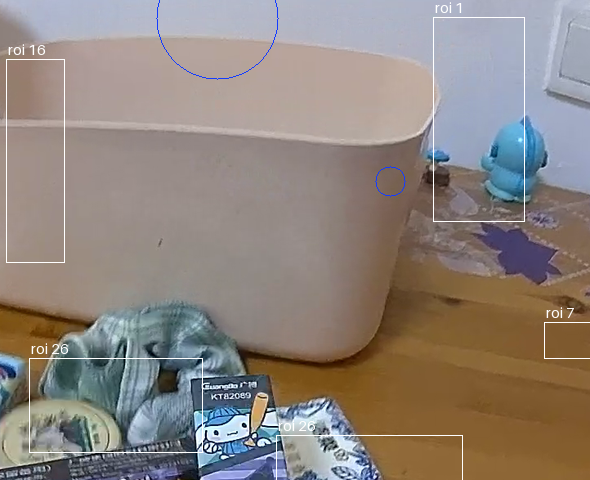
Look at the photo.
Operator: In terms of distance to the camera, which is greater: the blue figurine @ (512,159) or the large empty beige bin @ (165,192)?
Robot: The blue figurine
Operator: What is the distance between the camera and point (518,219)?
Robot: 47.0 centimeters
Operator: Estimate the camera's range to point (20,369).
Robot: 24.8 centimeters
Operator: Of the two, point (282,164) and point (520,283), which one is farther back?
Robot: Point (520,283)
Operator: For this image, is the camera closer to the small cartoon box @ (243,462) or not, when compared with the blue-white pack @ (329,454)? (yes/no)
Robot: Yes
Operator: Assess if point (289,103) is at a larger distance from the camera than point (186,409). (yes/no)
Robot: Yes
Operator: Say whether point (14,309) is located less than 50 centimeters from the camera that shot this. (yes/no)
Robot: Yes
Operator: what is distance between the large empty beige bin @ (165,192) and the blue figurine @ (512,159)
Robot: 33.4 centimeters
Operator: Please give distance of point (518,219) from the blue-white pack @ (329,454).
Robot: 32.0 centimeters
